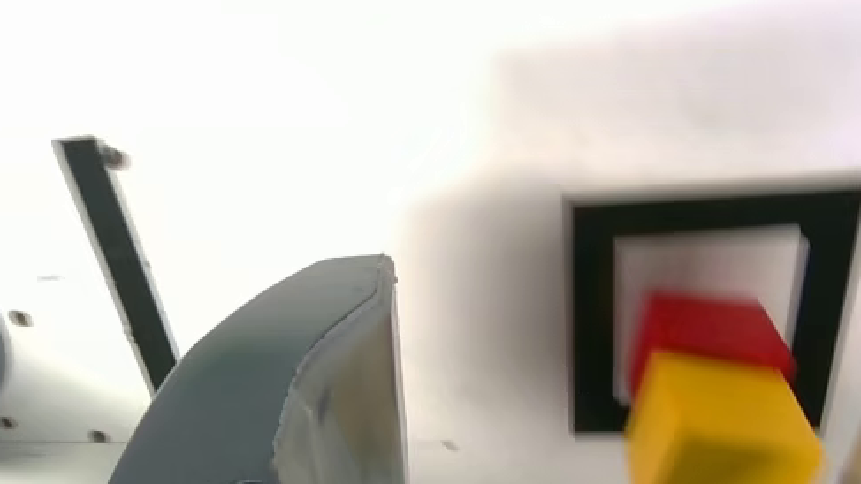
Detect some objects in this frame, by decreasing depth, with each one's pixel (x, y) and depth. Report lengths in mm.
black strip: [92, 188]; 273 mm
red cube: [727, 329]; 233 mm

